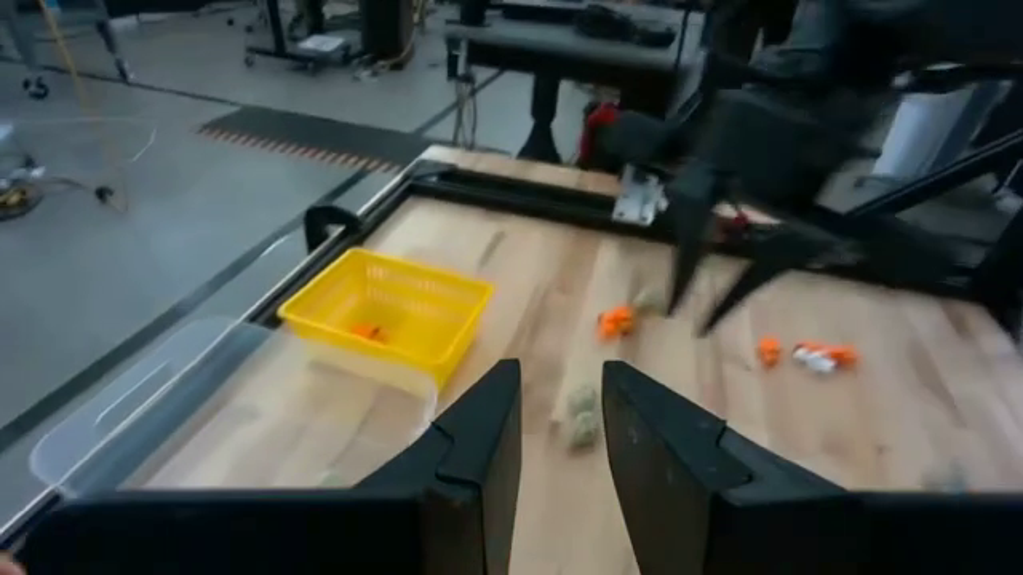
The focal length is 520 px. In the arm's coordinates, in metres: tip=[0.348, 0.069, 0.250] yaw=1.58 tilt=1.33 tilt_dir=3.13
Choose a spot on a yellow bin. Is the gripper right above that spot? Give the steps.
Yellow bin: at (395, 296)
Spot straight below the gripper: below the picture
Gap right in the picture ≈ -0.115 m
Gap up in the picture ≈ 0.341 m
Picture right, in the arm's axes = (cos(yaw), sin(yaw)) = (cos(1.58), sin(1.58)) = (-0.009, 1.000)
Picture up, in the arm's axes = (-sin(yaw), cos(yaw)) = (-1.000, -0.009)
Move = gap right × picture right + gap up × picture up = -0.115 × (-0.009, 1.000) + 0.341 × (-1.000, -0.009) = (-0.340, -0.118) m
Goal = tip + move = (0.348, 0.069) + (-0.340, -0.118) = (0.008, -0.049) m
Distance to move = √((-0.340)² + (-0.118)²) = 0.360 m
Lined up (within 0.02 m)? 0.360 ≥ 0.02, so no
